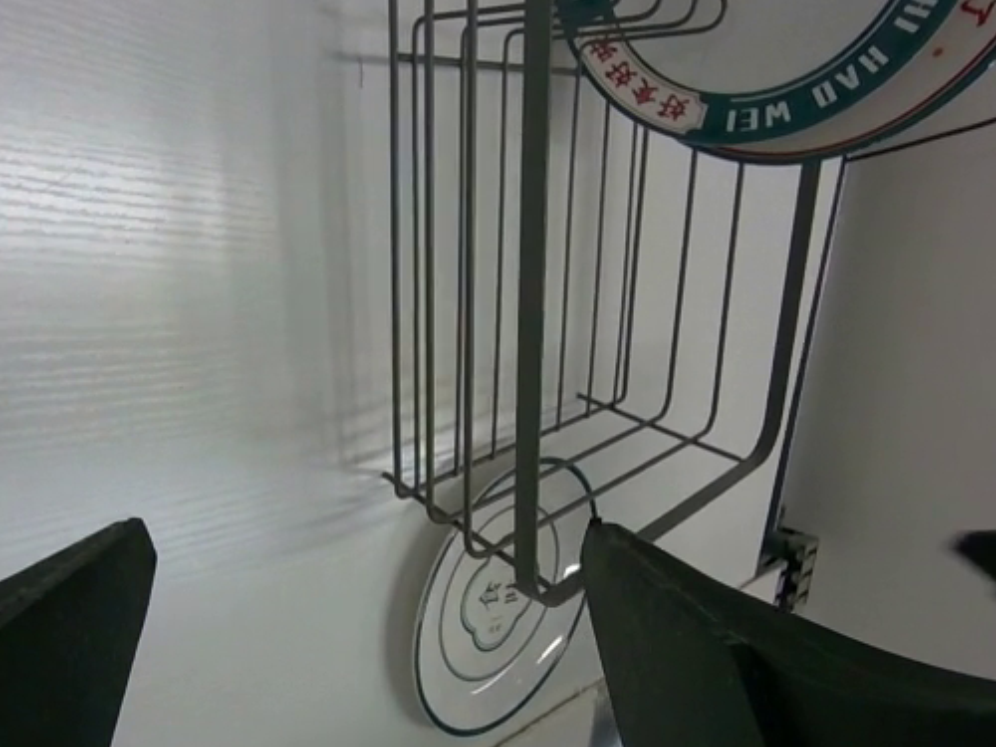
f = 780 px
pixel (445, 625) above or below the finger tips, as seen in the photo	below
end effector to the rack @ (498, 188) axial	27.0 centimetres
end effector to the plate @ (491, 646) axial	13.7 centimetres
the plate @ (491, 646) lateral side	right
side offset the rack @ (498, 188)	6.0 centimetres right
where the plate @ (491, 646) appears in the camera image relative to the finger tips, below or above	below
